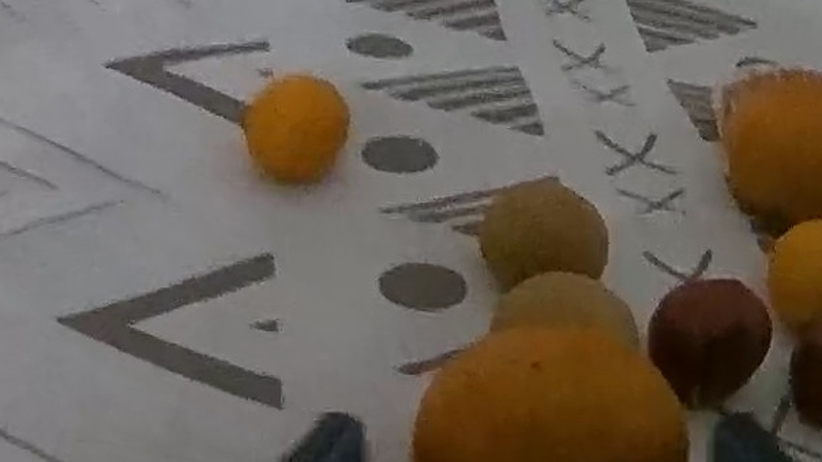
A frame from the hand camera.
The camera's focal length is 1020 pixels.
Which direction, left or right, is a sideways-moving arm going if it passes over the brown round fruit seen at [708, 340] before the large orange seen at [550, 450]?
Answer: left
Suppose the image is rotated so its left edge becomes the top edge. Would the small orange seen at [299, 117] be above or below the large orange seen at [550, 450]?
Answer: above
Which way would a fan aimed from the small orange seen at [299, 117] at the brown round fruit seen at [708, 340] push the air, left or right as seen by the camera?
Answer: right
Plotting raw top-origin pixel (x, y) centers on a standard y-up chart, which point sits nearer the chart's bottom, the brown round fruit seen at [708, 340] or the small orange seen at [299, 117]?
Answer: the small orange
